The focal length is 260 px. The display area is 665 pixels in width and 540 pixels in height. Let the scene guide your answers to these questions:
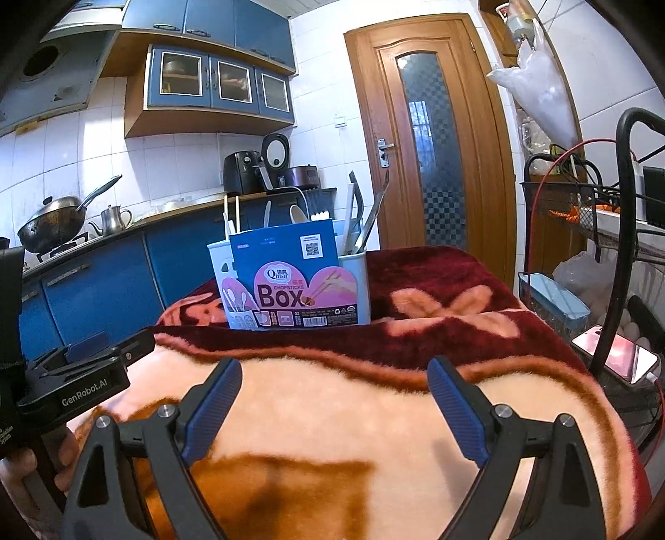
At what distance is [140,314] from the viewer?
24.60 inches

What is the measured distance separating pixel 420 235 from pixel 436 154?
1.654 feet

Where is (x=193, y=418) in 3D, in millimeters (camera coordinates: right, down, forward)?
(-46, 43, 67)

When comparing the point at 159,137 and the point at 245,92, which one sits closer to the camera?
the point at 159,137

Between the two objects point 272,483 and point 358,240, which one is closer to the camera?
point 272,483

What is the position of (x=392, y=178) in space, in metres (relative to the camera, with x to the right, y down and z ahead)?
(0.348, -0.648, 1.382)

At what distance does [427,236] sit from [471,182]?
42.7cm

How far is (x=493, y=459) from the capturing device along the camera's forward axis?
4.8cm

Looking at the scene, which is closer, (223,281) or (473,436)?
(473,436)

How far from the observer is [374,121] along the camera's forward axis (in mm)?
1279

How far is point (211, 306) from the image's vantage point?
39.4cm

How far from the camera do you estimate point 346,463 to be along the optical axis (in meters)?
0.122

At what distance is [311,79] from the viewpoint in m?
1.326

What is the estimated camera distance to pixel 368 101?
48.67 inches

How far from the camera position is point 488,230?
124.4 cm

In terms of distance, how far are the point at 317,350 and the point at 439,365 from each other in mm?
154

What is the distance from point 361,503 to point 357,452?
0.036 metres

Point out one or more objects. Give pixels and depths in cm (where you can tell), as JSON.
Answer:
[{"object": "pale blue utensil holder", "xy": [355, 287], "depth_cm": 27.1}, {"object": "blue box", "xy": [557, 299]}, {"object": "phone", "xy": [615, 353]}, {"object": "black wire rack", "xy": [582, 200]}]
